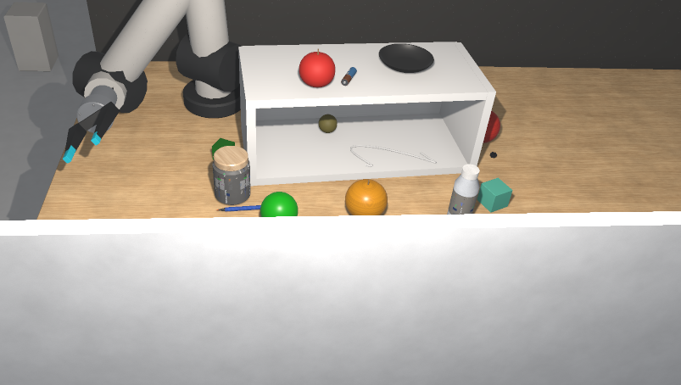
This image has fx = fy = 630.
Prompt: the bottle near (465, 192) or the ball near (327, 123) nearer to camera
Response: the bottle

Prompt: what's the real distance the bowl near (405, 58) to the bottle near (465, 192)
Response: around 0.31m

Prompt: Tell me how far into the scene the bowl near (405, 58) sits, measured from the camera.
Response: around 1.25m

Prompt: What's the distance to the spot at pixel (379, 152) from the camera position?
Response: around 1.30m

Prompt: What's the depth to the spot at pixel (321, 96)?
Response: around 1.12m

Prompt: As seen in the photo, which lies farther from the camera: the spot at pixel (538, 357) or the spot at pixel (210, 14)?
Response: the spot at pixel (210, 14)

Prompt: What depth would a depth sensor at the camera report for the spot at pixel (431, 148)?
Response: around 1.33m

